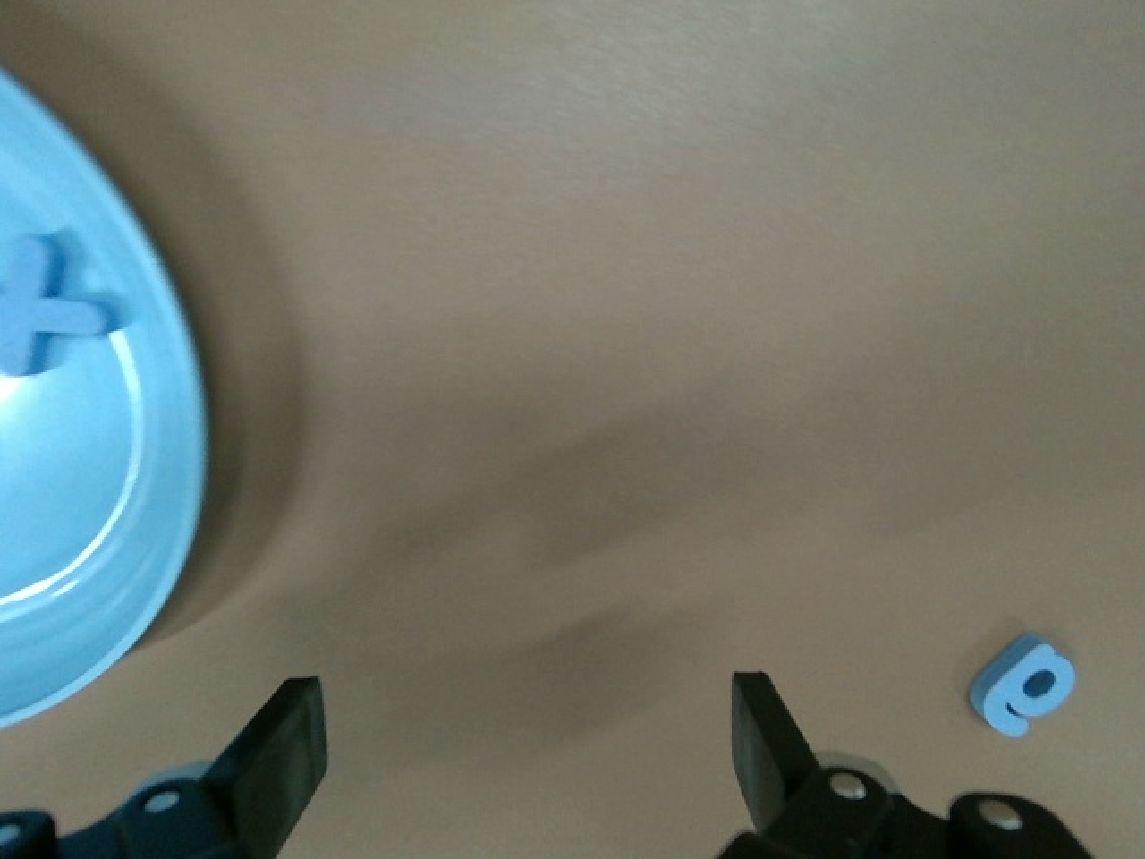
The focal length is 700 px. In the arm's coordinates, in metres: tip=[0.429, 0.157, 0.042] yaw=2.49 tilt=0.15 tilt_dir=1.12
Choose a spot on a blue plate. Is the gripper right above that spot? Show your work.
Blue plate: at (101, 385)
Spot straight below the gripper: (534, 582)
Gap right in the picture ≈ -0.115 m
Gap up in the picture ≈ 0.065 m
Picture right, in the arm's axes = (cos(yaw), sin(yaw)) = (cos(2.49), sin(2.49)) = (-0.795, 0.606)
Picture up, in the arm's axes = (-sin(yaw), cos(yaw)) = (-0.606, -0.795)
Move = gap right · picture right + gap up · picture up = -0.115 · (-0.795, 0.606) + 0.065 · (-0.606, -0.795) = (0.052, -0.121) m
Target = tip + move = (0.429, 0.157) + (0.052, -0.121) = (0.481, 0.036) m
Length of the move = √(0.052² + (-0.121)²) = 0.132 m
Lined up (within 0.02 m)? 0.132 ≥ 0.02, so no
